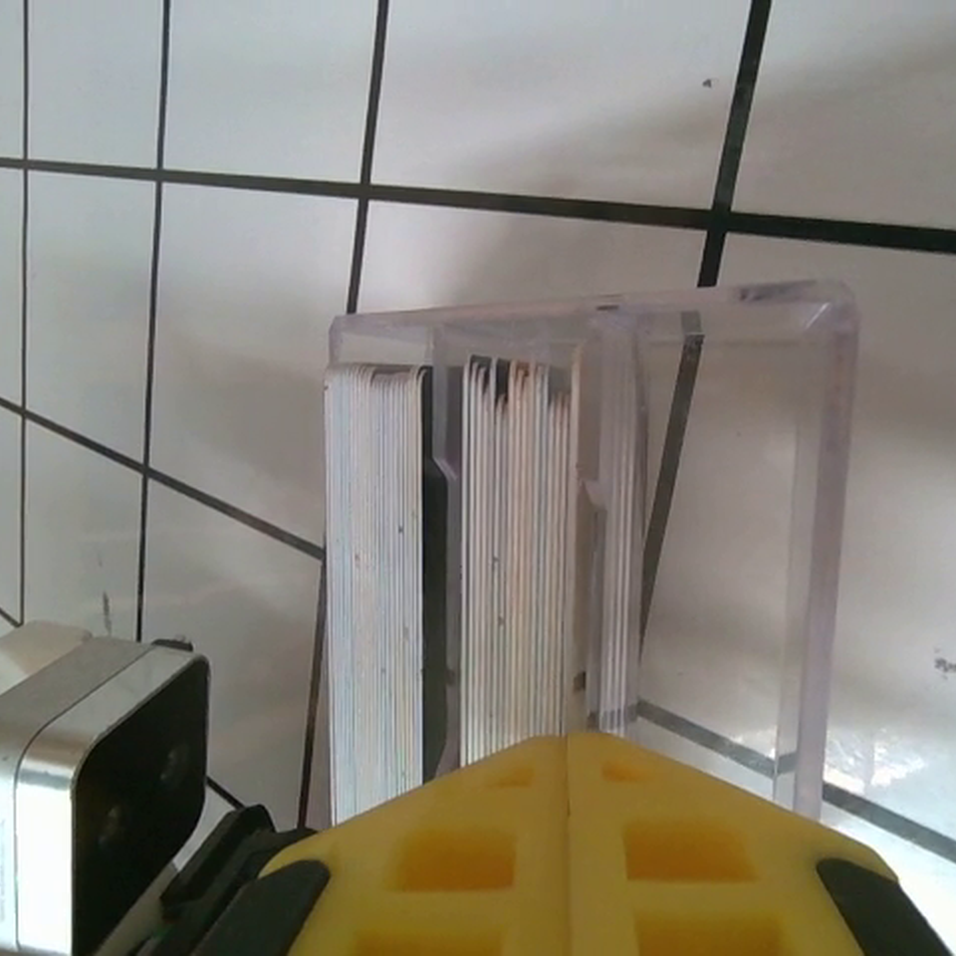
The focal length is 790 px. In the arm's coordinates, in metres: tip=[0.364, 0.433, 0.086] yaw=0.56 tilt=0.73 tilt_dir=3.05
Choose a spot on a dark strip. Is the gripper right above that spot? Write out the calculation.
Dark strip: pixel (156, 257)
Spot straight below the gripper: (781, 649)
Error right in the picture ≈ -0.209 m
Error up in the picture ≈ 0.106 m
Picture right, in the arm's axes = (cos(yaw), sin(yaw)) = (cos(0.56), sin(0.56)) = (0.847, 0.531)
Picture up, in the arm's axes = (-sin(yaw), cos(yaw)) = (-0.531, 0.847)
Move = error right × picture right + error up × picture up = -0.209 × (0.847, 0.531) + 0.106 × (-0.531, 0.847) = (-0.233, -0.021) m
New position = tip + move = (0.364, 0.433) + (-0.233, -0.021) = (0.131, 0.412) m
Distance to move = √((-0.233)² + (-0.021)²) = 0.234 m
Lined up (within 0.02 m)? 0.234 ≥ 0.02, so no
